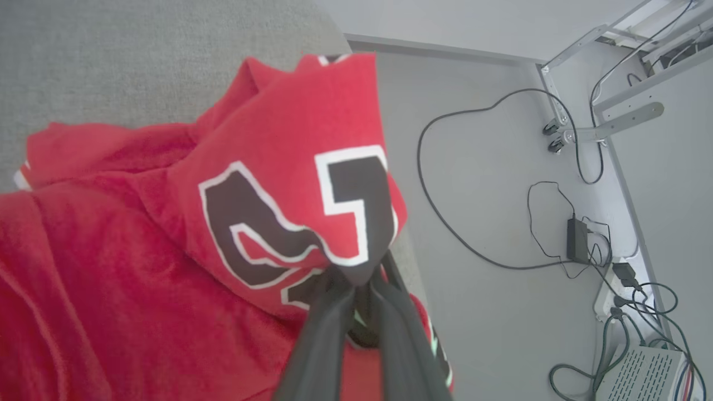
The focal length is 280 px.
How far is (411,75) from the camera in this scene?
2.413ft

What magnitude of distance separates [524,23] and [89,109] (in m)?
0.923

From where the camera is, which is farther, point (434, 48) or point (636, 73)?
point (636, 73)

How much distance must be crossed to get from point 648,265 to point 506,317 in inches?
22.95

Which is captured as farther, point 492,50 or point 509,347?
point 492,50

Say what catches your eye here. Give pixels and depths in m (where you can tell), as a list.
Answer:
- garment [327, 104]
- power adapter [576, 240]: 0.760 m
- box [646, 373]: 0.626 m

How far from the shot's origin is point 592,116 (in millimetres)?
965

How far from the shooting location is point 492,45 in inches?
30.33

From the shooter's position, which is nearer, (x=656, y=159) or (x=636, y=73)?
(x=656, y=159)

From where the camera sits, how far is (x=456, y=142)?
0.721 metres

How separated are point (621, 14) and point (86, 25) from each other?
1232 mm

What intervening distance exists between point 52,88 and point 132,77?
0.152 feet

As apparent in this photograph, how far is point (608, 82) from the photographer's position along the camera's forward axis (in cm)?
105.9

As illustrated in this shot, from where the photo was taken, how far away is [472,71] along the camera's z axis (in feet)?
2.682

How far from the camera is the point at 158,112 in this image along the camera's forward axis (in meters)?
0.191

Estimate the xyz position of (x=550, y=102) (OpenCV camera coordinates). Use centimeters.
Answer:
(64.3, -31.9, 89.9)

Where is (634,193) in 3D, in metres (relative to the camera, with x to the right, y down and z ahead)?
(0.871, -0.019, 0.836)

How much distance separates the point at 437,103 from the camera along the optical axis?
739mm
